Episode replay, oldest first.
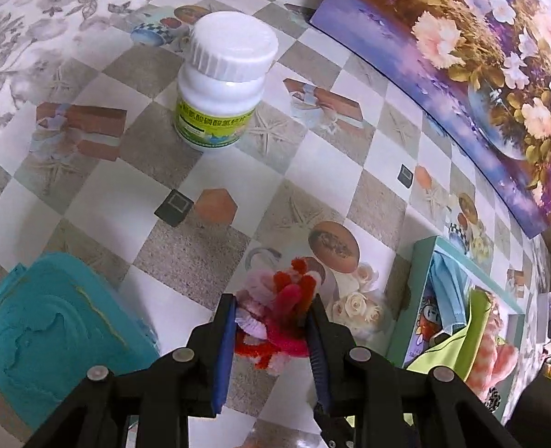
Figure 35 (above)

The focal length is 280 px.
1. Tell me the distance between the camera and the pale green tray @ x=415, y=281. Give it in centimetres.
The pale green tray @ x=415, y=281 sits 24.1 centimeters from the camera.
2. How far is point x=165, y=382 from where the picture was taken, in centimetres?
The estimated depth of point x=165, y=382 from the camera is 6.3 centimeters.
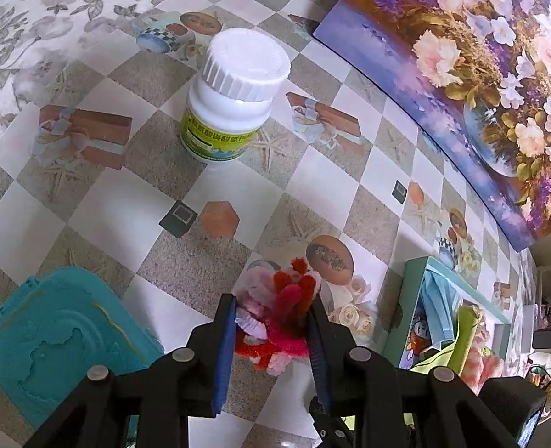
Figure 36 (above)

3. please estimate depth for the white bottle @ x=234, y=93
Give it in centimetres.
The picture puts the white bottle @ x=234, y=93 at a depth of 14.3 centimeters.
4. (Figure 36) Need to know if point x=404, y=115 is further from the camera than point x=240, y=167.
yes
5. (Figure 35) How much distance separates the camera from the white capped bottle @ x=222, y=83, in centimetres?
The picture puts the white capped bottle @ x=222, y=83 at a depth of 14.3 centimeters.
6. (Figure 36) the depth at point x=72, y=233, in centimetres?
The distance from the camera to point x=72, y=233 is 16.5 centimeters.
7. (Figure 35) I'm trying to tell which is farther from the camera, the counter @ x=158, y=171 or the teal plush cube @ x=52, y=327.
Of the counter @ x=158, y=171 and the teal plush cube @ x=52, y=327, the more distant from the viewpoint is the counter.
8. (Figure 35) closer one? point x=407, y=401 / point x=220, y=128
Depth-wise, of point x=407, y=401 and point x=220, y=128, the nearer is point x=407, y=401.
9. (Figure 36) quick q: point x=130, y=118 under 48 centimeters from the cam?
yes
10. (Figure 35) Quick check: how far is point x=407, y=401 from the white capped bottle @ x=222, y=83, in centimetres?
Taking depth into account, point x=407, y=401 and the white capped bottle @ x=222, y=83 are 16.7 centimeters apart.
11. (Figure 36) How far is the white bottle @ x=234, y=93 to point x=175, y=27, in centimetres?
The real-world distance between the white bottle @ x=234, y=93 and point x=175, y=27 is approximately 20.0 centimeters.
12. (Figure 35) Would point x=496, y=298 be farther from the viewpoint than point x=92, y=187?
yes
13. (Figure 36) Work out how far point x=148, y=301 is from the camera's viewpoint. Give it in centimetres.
The camera is separated from point x=148, y=301 by 17.8 centimeters.
